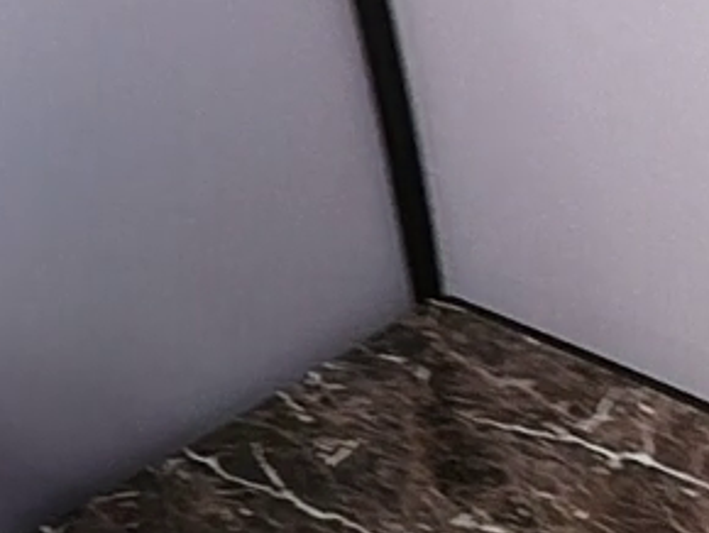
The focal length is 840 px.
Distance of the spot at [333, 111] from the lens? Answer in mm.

913 mm.

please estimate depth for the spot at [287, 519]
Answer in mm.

Roughly 698 mm.

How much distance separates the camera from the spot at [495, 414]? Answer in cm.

Close to 77.8 cm.

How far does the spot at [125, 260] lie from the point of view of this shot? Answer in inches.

The spot at [125, 260] sits about 30.9 in away.

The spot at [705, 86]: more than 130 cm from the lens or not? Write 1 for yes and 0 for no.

0

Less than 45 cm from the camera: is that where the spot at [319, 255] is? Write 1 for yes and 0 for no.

0

